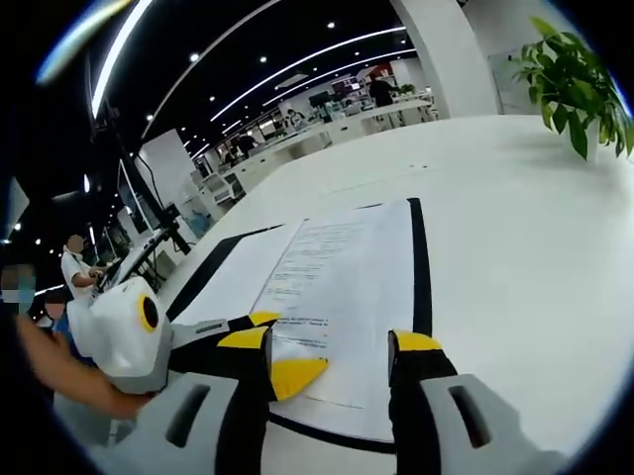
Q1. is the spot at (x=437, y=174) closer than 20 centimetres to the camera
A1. No.

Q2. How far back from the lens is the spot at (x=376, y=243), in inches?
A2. The camera is 9.5 inches from the spot at (x=376, y=243).

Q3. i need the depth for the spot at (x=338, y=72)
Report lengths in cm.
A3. About 477.8 centimetres.

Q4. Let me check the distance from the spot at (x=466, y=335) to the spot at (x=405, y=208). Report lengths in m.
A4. 0.201 metres or so.

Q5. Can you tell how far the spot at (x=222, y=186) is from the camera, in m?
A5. About 2.944 metres.

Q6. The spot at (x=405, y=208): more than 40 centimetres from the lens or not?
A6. No.

